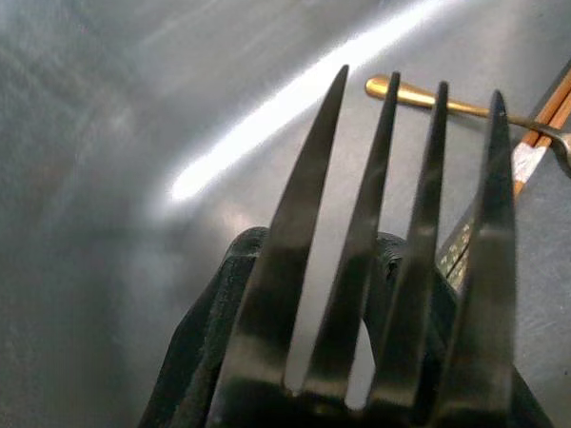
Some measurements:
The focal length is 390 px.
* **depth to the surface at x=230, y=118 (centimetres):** 27.5
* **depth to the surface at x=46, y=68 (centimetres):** 19.6
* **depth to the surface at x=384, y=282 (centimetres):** 7.5
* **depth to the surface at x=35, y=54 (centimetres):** 19.1
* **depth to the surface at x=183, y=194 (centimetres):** 27.5
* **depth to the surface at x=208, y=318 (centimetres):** 6.7
